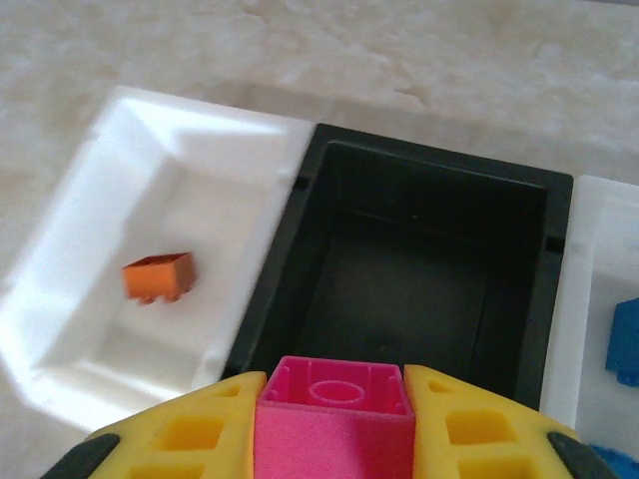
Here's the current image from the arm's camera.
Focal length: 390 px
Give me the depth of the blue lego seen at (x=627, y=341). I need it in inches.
7.8 in from the camera.
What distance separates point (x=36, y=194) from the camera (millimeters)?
It's 300 mm away.
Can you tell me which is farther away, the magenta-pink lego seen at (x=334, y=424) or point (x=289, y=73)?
That would be point (x=289, y=73).
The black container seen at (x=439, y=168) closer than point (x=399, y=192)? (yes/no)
Yes.
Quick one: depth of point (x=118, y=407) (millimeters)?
198 mm, roughly.
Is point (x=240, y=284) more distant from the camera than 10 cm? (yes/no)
Yes.
